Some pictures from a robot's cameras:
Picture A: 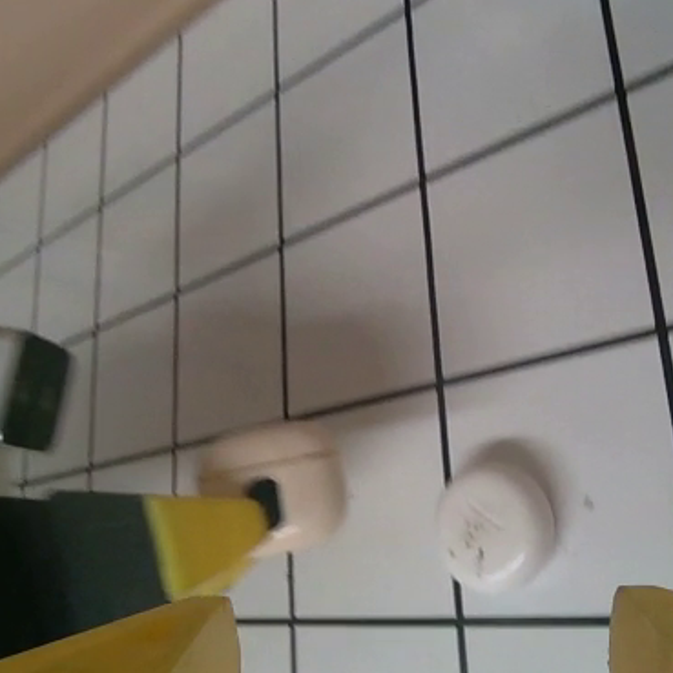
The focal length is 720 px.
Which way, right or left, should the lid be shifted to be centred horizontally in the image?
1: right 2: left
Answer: 2
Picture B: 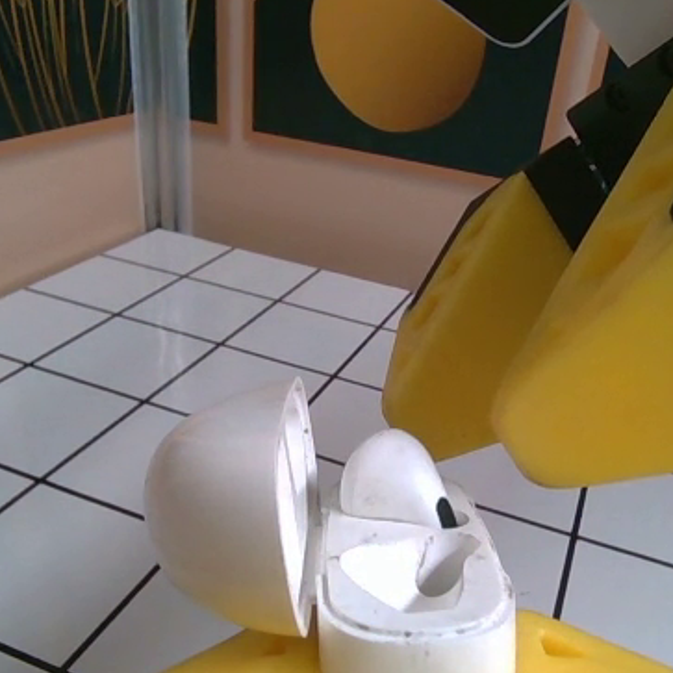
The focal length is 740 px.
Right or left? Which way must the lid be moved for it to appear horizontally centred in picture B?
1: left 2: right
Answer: 2
